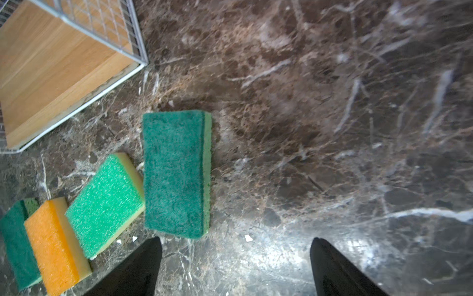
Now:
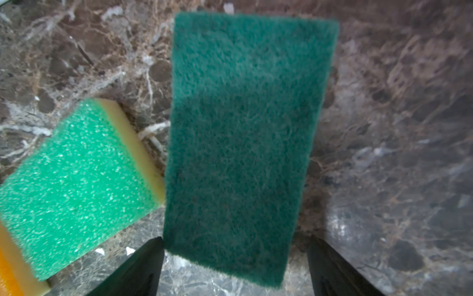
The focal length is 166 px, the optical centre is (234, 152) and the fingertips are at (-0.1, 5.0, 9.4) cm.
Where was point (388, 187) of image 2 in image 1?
[253, 178]
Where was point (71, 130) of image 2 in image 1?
[103, 170]
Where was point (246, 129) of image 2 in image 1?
[175, 158]
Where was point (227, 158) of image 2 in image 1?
[168, 173]
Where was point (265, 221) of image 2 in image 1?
[186, 202]
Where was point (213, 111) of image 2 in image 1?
[160, 152]
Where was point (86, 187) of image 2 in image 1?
[110, 198]
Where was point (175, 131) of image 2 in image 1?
[146, 163]
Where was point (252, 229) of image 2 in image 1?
[182, 207]
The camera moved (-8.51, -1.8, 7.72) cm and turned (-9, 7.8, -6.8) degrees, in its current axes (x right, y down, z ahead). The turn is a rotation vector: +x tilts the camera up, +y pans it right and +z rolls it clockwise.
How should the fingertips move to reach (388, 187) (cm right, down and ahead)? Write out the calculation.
Same point in image 1: (253, 178)
Lens distortion: small
Without the rotation = (253, 178) rotated by (9, -7.8, 6.8) degrees = (229, 152)
Parallax in x = 229 - 388 = -159 px
Pixels from centre = 229 - 234 = -5 px
Depth = (focal length × move right - pixels from centre × move ahead) / parallax = (166 × (-8.51) - (-5) × 7.72) / (-159) = (-1412.66 - (-38.6)) / (-159) = -1374.06 / (-159) = 8.6 cm
Right of the camera = (x - centre x) × depth / focal length = (388 - 234) × 8.6 / 166 = 8.0 cm
Down from the camera = (y - centre y) × depth / focal length = (187 - 152) × 8.6 / 166 = 1.8 cm
Offset = (right, down, depth) - fingertips = (8.0, 1.8, 8.6) - (-0.1, 5.0, 9.4) = (8.1, -3.2, -0.8) cm
Is that point where the fingertips would close? no
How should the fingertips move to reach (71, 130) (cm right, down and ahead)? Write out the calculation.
Same point in image 1: (103, 170)
Lens distortion: small, but non-square pixels can throw off triangulation
Depth ≈ 9.5 cm
Right of the camera = (x - centre x) × depth / focal length = (71 - 234) × 9.5 / 166 = -9.3 cm
Down from the camera = (y - centre y) × depth / focal length = (130 - 152) × 9.5 / 166 = -1.3 cm
Offset = (right, down, depth) - fingertips = (-9.3, -1.3, 9.5) - (-0.1, 5.0, 9.4) = (-9.2, -6.3, 0.1) cm
Is that point where the fingertips would close? no
